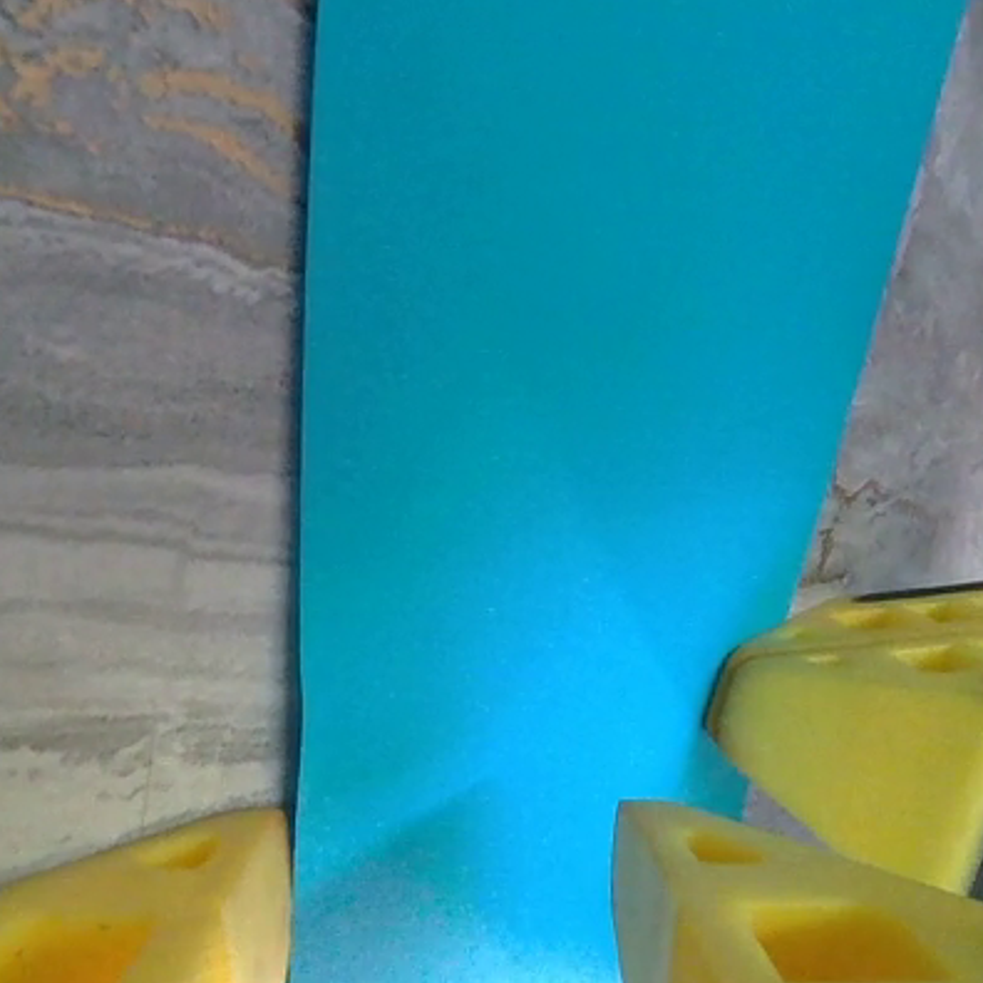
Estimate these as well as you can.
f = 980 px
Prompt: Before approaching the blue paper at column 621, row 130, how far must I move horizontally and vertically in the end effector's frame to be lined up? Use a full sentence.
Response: The sideways and vertical offset from the gripper's axis to the blue paper at column 621, row 130 is 1.7 cm right and 6.3 cm up.

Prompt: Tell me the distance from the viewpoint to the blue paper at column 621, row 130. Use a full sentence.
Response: Along the camera's viewing axis, the blue paper at column 621, row 130 is 9.3 cm out.

